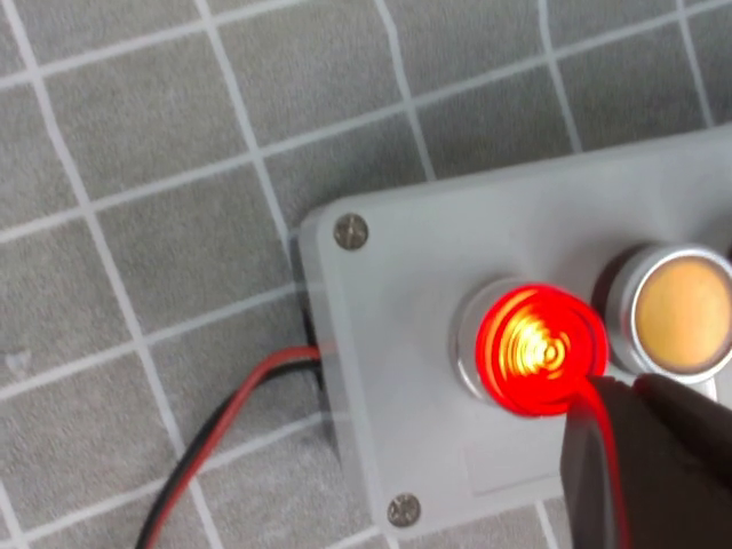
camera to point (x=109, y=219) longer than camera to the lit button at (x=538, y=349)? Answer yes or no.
Yes
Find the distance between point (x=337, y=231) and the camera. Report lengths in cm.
About 13.6 cm
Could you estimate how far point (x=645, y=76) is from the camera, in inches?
About 8.6 in
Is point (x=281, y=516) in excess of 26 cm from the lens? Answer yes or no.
No
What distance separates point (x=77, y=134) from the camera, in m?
About 0.190 m
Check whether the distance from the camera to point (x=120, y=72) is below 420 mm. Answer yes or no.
Yes
